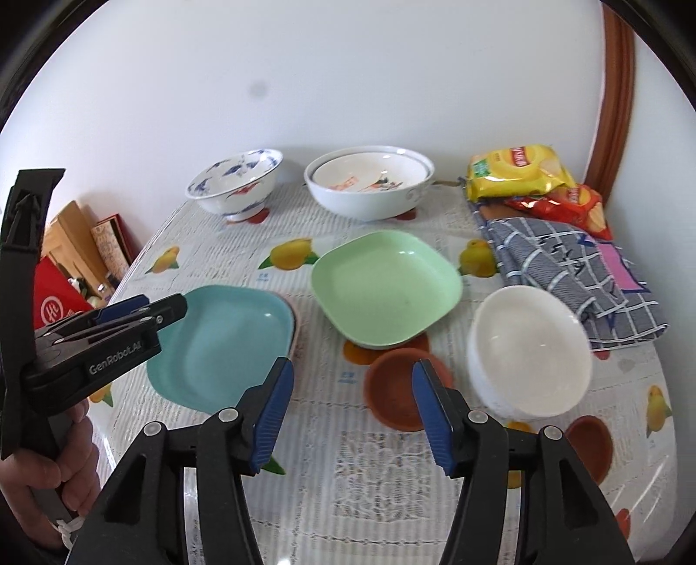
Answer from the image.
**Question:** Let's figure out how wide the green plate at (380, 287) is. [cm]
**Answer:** Approximately 14.2 centimetres.

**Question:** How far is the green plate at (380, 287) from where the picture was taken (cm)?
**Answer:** Approximately 30.1 centimetres.

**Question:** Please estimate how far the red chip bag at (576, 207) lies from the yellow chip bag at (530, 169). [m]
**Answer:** Approximately 0.102 metres.

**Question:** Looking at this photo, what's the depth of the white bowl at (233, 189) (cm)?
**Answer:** Approximately 33.5 centimetres.

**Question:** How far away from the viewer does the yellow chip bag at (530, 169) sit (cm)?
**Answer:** Approximately 31.1 centimetres.

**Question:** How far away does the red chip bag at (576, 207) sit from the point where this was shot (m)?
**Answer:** Approximately 0.302 metres.

